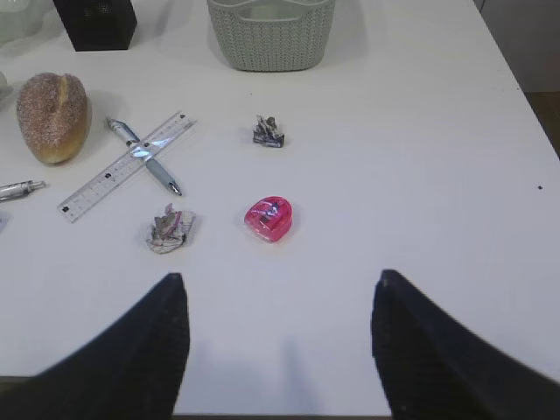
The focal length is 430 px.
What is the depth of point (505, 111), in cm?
48.2
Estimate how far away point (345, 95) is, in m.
0.507
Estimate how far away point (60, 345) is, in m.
0.334
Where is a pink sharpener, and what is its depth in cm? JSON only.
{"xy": [269, 218], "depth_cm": 38.1}
